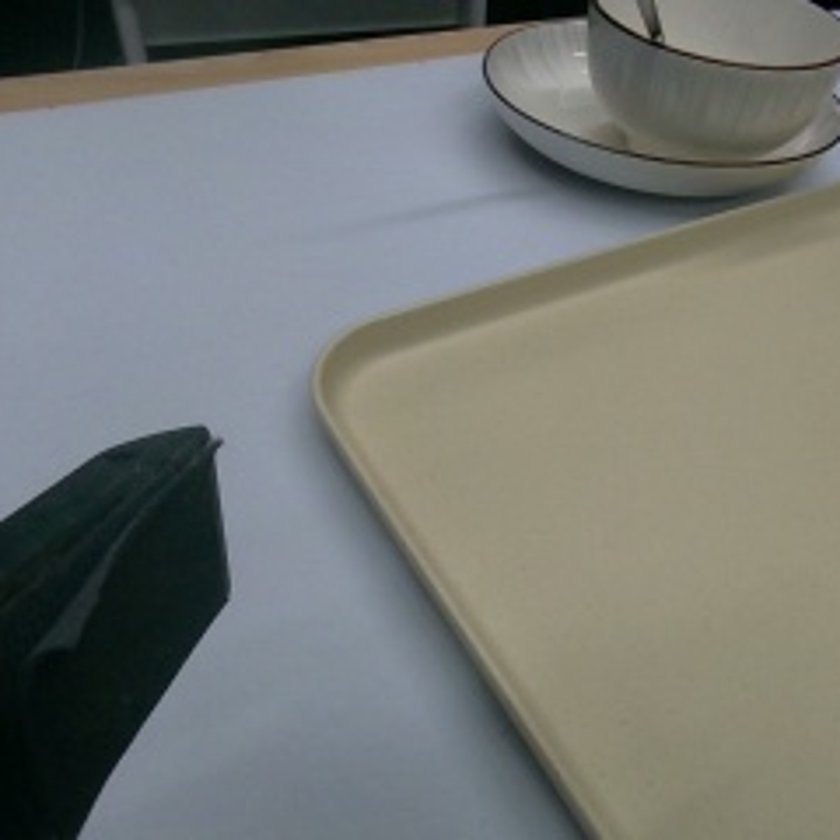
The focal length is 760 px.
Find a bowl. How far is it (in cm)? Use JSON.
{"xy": [719, 89], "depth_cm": 29.9}
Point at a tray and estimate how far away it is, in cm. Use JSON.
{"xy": [652, 432], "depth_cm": 23.9}
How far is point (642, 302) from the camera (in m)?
0.288
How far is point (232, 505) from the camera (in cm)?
20.8
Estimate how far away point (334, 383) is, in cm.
23.5
